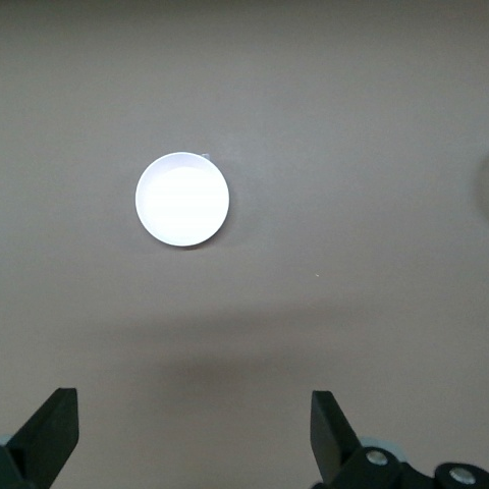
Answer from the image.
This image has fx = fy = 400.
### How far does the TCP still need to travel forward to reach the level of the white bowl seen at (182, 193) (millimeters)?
389 mm

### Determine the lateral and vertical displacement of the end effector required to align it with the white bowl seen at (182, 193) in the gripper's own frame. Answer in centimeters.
left 4.3 cm and up 10.5 cm

